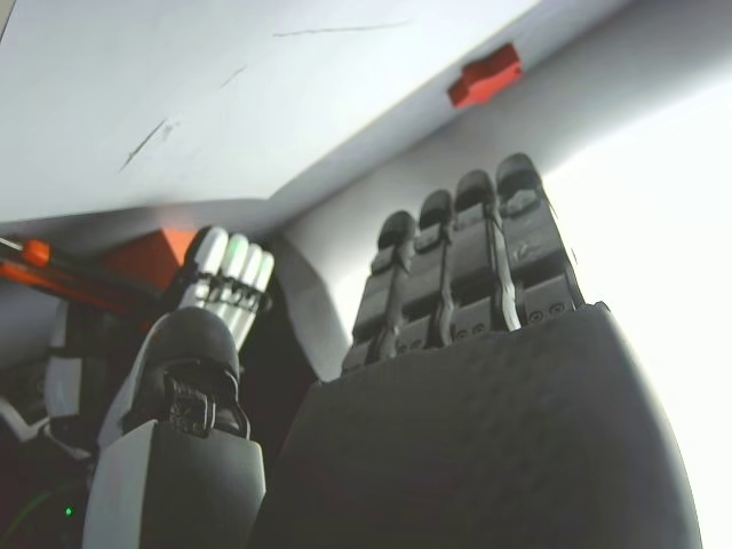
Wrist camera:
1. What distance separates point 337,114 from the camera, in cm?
It's 25.1 cm away.
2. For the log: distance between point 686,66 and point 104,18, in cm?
~42.4 cm
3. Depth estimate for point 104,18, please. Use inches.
4.1 in from the camera.
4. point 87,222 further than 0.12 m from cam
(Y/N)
Y
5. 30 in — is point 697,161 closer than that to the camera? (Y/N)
Y
